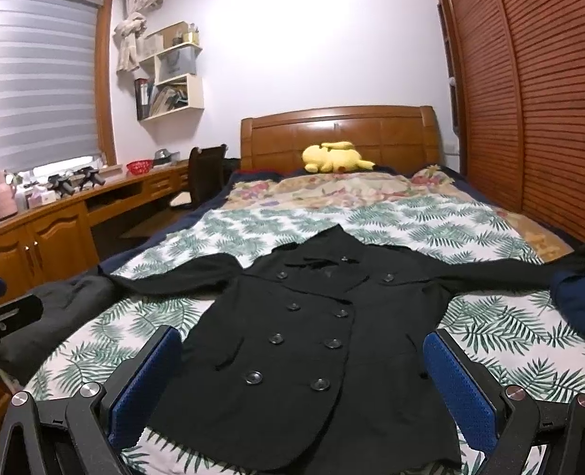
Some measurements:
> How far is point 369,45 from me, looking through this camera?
179.4 centimeters
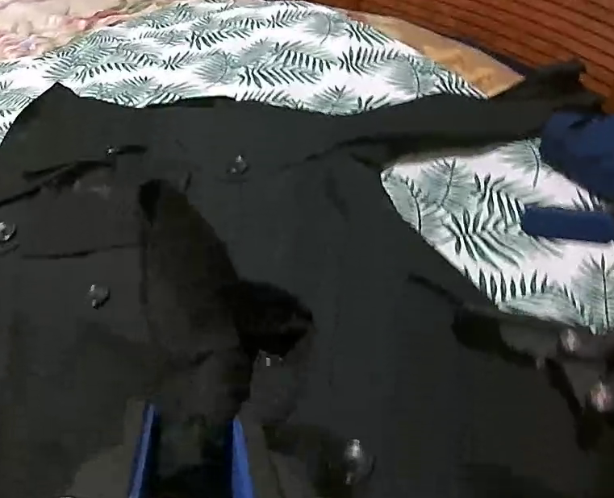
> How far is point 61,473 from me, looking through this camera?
22.1 centimeters
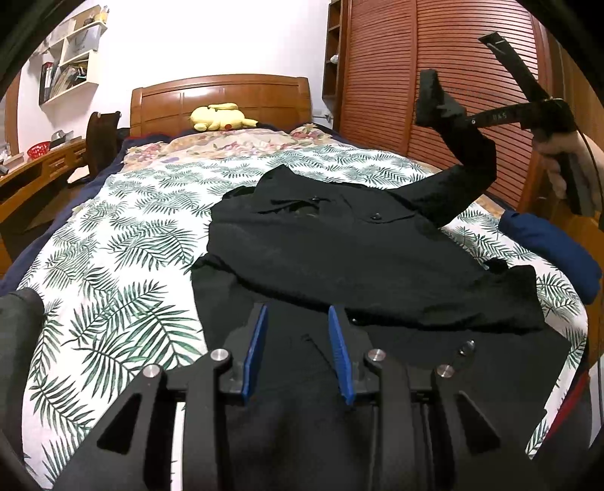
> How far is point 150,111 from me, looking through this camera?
121.8 centimeters
